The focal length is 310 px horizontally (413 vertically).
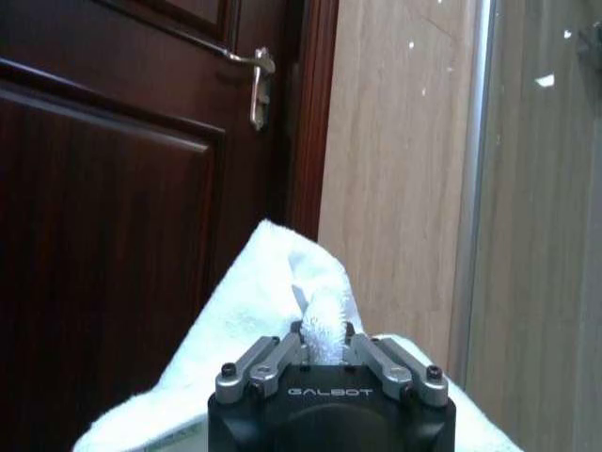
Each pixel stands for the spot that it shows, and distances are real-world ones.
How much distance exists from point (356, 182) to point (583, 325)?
1.220 metres

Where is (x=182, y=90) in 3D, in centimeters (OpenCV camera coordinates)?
(-25.8, -21.6, 64.6)

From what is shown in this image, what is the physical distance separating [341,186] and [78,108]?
0.532 metres

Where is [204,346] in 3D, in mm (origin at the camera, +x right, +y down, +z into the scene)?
(-66, 58, 201)

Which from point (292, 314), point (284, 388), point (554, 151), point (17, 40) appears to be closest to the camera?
point (284, 388)

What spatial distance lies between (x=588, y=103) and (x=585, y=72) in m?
0.097

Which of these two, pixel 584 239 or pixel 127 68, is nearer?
pixel 127 68

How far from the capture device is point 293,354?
0.525ft

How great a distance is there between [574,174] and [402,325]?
40.11 inches

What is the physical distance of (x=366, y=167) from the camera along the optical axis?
2.447ft

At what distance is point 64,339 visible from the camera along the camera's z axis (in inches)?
22.39

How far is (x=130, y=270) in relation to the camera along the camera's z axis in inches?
24.18

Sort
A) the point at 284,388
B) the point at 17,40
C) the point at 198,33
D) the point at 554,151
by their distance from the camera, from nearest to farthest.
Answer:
the point at 284,388 < the point at 17,40 < the point at 198,33 < the point at 554,151

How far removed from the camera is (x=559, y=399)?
120.4cm

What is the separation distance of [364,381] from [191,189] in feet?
1.963

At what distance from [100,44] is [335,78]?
1.548 ft

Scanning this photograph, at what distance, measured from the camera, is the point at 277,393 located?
0.133m

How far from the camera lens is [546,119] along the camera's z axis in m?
1.154

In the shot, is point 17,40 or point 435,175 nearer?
point 17,40

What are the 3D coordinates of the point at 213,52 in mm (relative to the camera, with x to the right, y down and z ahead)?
(-199, -289, 674)

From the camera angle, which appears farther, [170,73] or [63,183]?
[170,73]

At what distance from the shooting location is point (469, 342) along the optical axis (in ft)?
2.888

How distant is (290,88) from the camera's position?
70.6cm
